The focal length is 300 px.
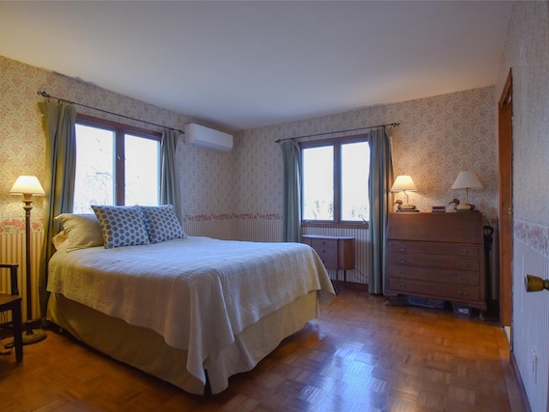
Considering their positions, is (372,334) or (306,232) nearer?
(372,334)

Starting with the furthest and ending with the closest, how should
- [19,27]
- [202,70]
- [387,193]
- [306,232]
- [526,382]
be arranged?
[306,232] → [387,193] → [202,70] → [19,27] → [526,382]

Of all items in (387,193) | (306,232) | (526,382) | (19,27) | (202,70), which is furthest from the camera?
(306,232)

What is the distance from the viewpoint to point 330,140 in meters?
4.36

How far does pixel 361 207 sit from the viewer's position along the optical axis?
419 cm

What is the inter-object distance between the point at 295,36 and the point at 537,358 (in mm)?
2475

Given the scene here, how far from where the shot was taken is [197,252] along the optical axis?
2419mm

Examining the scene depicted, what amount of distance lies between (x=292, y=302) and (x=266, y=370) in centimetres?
62

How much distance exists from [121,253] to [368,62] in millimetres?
2708

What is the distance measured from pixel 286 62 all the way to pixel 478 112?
90.2 inches

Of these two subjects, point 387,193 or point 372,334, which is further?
point 387,193

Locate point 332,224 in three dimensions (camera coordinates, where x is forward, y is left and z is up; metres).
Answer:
(4.37, -0.83, -0.26)

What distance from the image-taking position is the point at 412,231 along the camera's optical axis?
11.1 feet

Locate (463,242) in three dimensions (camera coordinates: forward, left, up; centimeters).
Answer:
(311, -191, -37)

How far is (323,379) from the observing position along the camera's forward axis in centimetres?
192

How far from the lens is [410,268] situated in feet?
11.0

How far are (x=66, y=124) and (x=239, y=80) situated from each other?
1.77 meters

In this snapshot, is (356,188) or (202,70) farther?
(356,188)

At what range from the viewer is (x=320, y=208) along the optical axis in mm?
4502

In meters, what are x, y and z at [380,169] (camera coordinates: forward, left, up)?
(3.87, -1.34, 0.46)

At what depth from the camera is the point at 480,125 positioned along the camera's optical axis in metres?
3.45

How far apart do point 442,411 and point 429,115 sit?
10.4ft

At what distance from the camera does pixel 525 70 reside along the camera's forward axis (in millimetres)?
1740
